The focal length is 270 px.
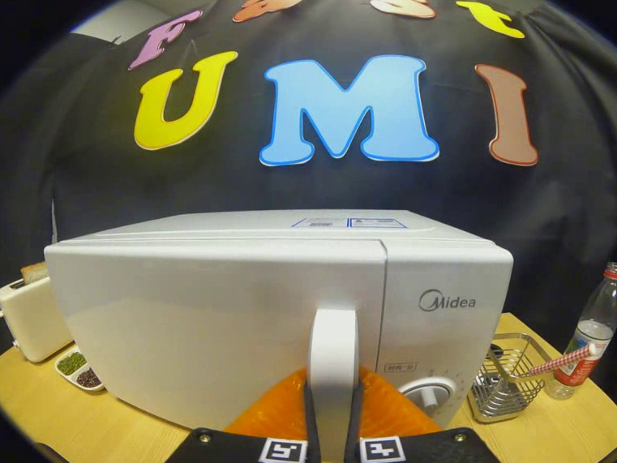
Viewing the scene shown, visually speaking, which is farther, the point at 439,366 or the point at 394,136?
the point at 394,136

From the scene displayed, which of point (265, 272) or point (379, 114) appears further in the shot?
point (379, 114)

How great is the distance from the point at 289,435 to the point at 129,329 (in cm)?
13.9

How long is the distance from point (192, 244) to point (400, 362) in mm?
130

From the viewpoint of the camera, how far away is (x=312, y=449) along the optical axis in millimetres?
58

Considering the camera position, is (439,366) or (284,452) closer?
(284,452)

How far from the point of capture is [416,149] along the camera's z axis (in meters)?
0.451

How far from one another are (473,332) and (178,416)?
0.810 feet

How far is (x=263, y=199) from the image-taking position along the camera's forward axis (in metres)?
0.528

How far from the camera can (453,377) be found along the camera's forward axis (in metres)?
0.112

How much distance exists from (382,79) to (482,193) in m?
0.331

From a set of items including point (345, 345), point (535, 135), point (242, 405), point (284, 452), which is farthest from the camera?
point (535, 135)

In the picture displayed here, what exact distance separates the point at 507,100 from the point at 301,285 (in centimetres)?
62.3

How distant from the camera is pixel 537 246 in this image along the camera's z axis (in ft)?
1.263

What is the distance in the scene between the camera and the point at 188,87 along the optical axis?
536 mm

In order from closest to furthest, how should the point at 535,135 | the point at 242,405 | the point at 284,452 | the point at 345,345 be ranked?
the point at 284,452 → the point at 345,345 → the point at 242,405 → the point at 535,135

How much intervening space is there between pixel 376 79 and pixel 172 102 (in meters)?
0.493

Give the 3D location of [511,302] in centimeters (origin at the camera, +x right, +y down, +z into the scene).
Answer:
(41.4, 15.5, 41.0)

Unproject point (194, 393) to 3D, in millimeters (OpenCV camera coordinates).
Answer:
(-86, 126, 141)

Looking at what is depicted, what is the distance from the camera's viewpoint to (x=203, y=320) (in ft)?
0.413

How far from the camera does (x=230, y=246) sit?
126mm

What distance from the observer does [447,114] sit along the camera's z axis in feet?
1.401

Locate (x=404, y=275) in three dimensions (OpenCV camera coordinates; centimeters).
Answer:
(4.1, 2.1, 10.6)
